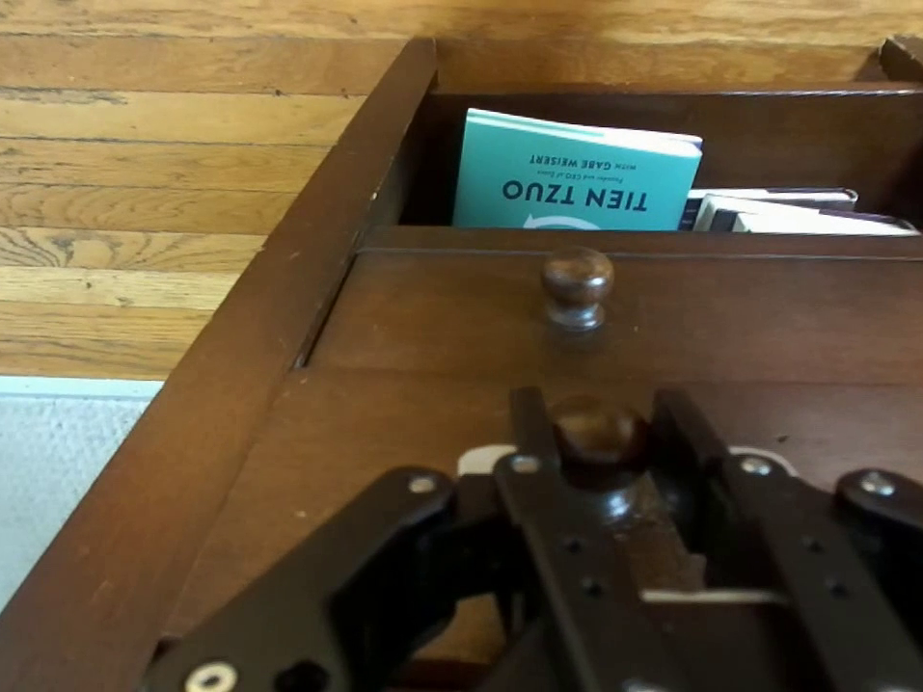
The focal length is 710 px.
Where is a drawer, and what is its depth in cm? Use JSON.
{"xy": [736, 319], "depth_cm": 26.1}
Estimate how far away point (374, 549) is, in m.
0.10
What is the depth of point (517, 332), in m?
0.26
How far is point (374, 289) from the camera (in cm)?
28.7
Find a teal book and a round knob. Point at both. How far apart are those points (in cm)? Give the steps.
Teal book: pixel (552, 174), depth ≈ 49.6 cm
Round knob: pixel (578, 273), depth ≈ 25.3 cm
Gap across the image ≈ 9.7 cm
Depth gap = 49.6 - 25.3 = 24.3 cm
Straight-line distance = √(gap across the image² + depth gap²) = √(9.7² + 24.3²) = 26.2 cm
